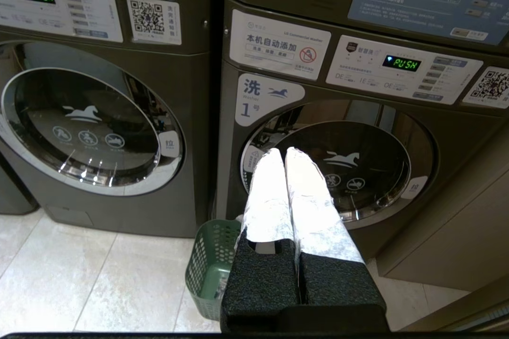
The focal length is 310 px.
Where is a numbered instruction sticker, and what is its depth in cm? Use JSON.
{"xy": [277, 46], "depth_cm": 60.8}
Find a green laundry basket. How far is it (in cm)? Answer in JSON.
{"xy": [212, 257], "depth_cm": 114.9}
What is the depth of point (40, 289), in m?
1.115
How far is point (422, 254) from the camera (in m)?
1.181
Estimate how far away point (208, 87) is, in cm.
76.4
